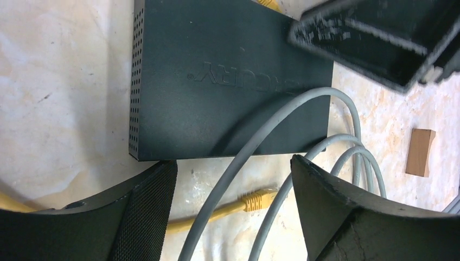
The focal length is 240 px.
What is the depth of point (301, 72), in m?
0.178
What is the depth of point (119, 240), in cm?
7.5
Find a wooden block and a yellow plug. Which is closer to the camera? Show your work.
Wooden block: pixel (422, 137), depth ≈ 37.0 cm
Yellow plug: pixel (257, 200), depth ≈ 18.8 cm
Comparison: 18.8 < 37.0
Closer to the camera: yellow plug
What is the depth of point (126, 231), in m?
0.080
